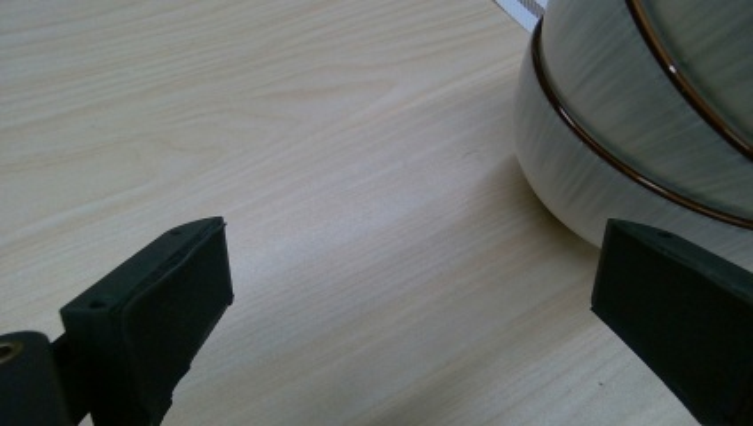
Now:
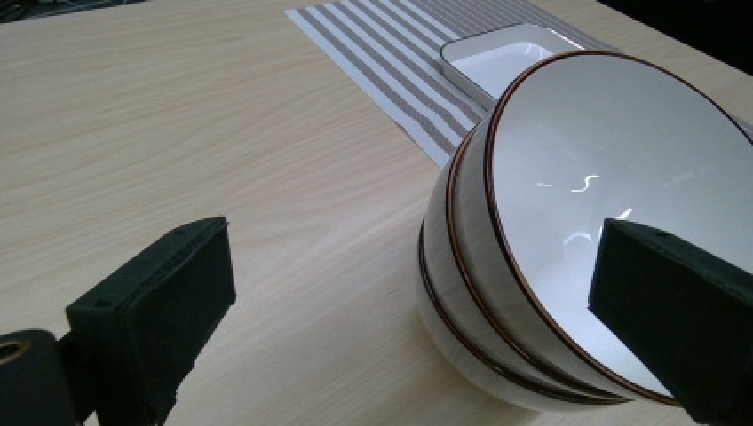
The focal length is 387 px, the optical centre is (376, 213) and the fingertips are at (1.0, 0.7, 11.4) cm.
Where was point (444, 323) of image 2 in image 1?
[574, 135]
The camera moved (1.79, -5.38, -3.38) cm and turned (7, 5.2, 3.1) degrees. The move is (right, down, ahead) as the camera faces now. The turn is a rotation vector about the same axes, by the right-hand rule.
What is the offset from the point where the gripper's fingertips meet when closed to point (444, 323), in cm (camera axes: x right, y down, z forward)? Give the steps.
Match in image 1: (574, 135)
Lens distortion: small
Corrected for the turn = (574, 135) rotated by (-7, -5.2, -3.1) degrees = (526, 176)
Parallax in y = 176 − 323 = -147 px
Pixels from centre = 176 − 213 = -37 px
Depth = (focal length × move down − pixels from centre × move ahead) ÷ parallax = (387 × (-5.38) − (-37) × (-3.38)) ÷ (-147) = (-2082.06 − 125.06) ÷ (-147) = -2207.12 ÷ (-147) = 15.0 cm
Right of the camera = (x − centre x) × depth ÷ focal length = (444 − 376) × 15.0 ÷ 387 = 2.6 cm
Down from the camera = (y − centre y) × depth ÷ focal length = (323 − 213) × 15.0 ÷ 387 = 4.3 cm
From the fingertips = (right, down, depth) − fingertips = (2.6, 4.3, 15.0) − (1.0, 0.7, 11.4) = (1.6, 3.6, 3.6) cm
If I closed now, would that point be between the fingertips? no
